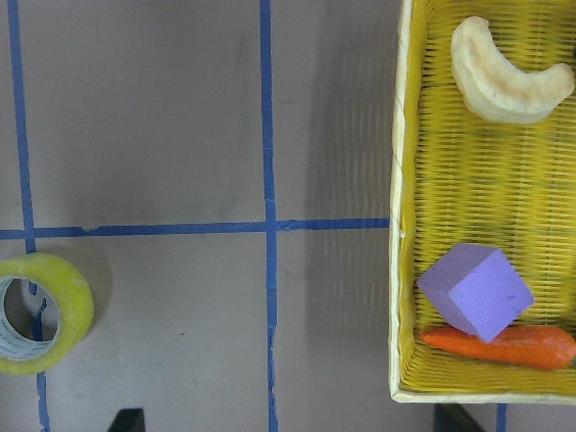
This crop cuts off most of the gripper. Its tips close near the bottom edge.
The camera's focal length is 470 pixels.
Input: Would the gripper still be short of the tape at [5, 349] after advancing 60 centimetres in the direction it points?
Output: No.
Input: Estimate how far the tape at [5, 349] sits to the left or right of the gripper tips. Report lengths in centimetres. Tell me briefly.
Output: 25.2 centimetres left or so.
